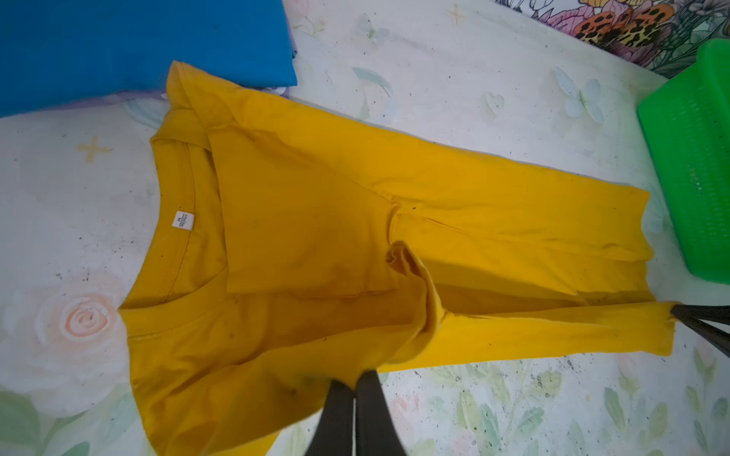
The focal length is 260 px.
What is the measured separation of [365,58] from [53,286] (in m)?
0.361

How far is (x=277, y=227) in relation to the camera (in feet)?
0.795

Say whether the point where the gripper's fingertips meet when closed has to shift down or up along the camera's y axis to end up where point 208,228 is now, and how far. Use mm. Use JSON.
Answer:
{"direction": "up", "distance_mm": 43}

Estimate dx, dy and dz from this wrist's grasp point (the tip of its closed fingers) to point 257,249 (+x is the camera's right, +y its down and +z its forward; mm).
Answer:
(-89, -25, 140)

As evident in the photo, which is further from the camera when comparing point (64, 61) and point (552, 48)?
point (552, 48)

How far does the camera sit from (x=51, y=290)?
198 mm

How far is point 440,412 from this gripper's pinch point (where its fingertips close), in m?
0.237

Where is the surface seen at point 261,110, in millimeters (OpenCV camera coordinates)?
(-87, -93, 235)

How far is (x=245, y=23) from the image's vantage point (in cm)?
23.7

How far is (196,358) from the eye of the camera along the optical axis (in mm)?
209

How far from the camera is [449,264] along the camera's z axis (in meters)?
0.298

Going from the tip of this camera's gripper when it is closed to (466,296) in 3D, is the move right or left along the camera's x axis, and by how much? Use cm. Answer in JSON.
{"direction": "right", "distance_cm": 12.8}

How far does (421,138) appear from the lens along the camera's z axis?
32.1 centimetres

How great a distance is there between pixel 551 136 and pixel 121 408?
1.886 feet

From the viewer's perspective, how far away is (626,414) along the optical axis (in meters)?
0.334

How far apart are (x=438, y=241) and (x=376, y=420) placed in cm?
25.5

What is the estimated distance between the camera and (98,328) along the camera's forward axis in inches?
7.95

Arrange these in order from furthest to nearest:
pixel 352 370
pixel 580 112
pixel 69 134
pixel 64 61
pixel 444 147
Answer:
pixel 580 112
pixel 444 147
pixel 69 134
pixel 64 61
pixel 352 370

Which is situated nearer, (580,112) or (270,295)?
(270,295)

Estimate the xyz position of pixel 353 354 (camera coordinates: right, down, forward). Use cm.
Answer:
(-0.1, 4.3, 8.7)

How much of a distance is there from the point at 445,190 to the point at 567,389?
0.275 m

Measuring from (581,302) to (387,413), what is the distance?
16.11 inches

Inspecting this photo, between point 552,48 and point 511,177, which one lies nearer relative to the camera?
point 511,177

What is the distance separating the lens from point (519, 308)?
0.313 metres

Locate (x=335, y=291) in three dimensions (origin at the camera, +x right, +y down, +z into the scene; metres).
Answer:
(-0.020, 0.065, 0.248)

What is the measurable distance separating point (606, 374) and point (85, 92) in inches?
24.41

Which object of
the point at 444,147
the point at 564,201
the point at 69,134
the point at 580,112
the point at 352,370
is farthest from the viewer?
the point at 580,112
